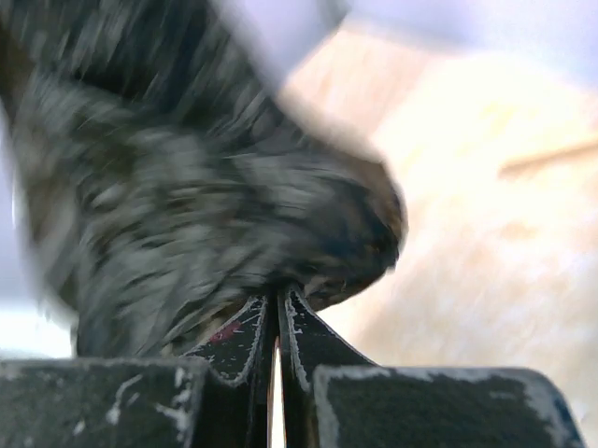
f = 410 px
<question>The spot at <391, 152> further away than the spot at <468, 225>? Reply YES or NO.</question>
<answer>YES</answer>
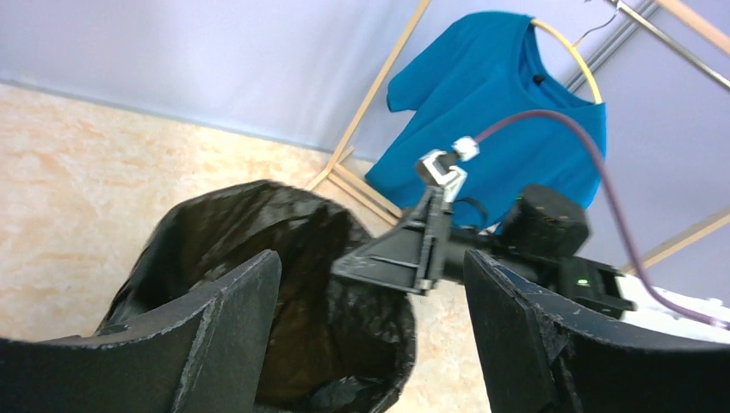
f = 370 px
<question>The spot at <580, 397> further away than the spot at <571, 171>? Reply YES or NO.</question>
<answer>NO</answer>
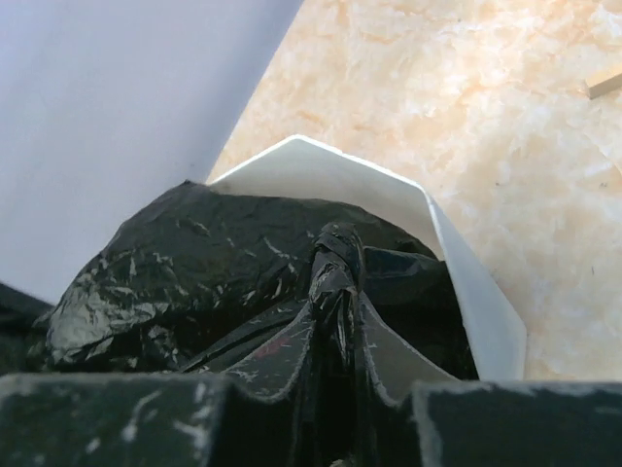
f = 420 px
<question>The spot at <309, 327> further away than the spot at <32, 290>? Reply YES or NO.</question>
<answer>NO</answer>
